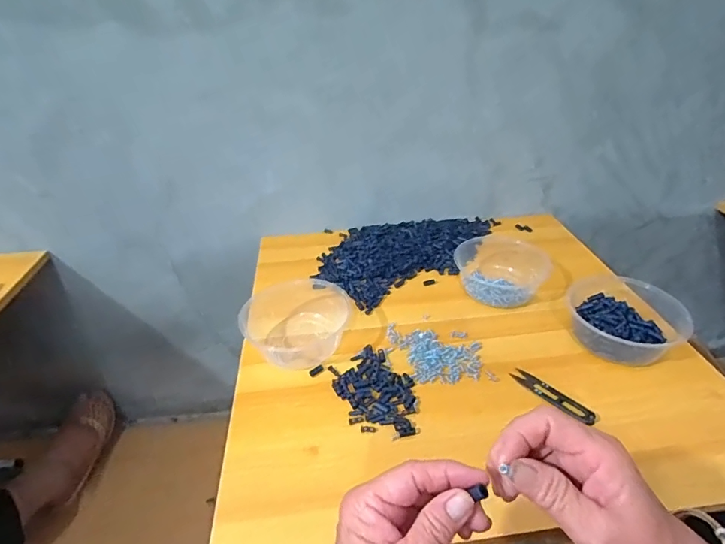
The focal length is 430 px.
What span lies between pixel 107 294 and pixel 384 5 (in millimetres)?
724

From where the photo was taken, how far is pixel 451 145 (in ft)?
2.46

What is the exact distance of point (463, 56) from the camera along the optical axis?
0.67 metres

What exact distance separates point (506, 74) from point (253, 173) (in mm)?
452

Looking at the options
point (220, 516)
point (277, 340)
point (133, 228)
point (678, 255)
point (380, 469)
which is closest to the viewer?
point (220, 516)

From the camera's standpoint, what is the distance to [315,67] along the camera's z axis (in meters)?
0.67

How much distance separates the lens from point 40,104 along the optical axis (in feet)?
2.11

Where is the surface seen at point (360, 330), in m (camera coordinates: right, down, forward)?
(-0.003, 0.080, 0.598)

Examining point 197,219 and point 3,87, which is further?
point 197,219

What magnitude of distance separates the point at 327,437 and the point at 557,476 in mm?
280

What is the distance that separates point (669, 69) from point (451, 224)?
0.41 metres

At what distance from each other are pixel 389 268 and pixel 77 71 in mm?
531

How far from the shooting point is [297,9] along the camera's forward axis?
616 mm

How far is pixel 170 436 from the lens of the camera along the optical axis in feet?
3.37

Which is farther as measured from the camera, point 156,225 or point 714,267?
point 714,267

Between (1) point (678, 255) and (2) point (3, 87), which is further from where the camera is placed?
(1) point (678, 255)

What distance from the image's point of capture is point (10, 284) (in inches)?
28.51

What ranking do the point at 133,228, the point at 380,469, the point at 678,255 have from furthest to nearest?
the point at 678,255, the point at 133,228, the point at 380,469

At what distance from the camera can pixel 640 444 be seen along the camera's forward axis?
17.45 inches

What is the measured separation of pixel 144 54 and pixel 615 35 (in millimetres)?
693

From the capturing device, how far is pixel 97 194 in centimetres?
72.8

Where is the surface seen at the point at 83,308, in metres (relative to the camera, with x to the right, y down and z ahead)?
(-0.563, 0.074, 0.886)

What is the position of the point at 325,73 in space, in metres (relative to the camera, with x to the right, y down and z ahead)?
(-0.057, -0.309, 0.676)
